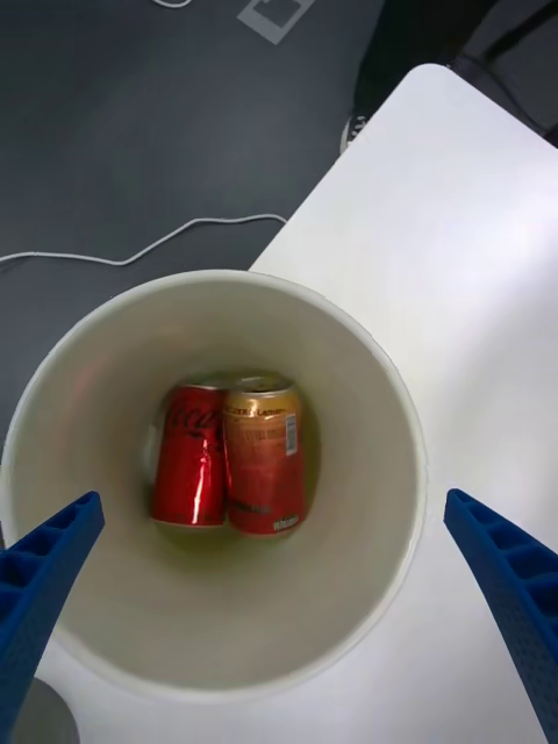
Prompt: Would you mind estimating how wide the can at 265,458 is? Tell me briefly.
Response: The breadth of the can at 265,458 is about 63 millimetres.

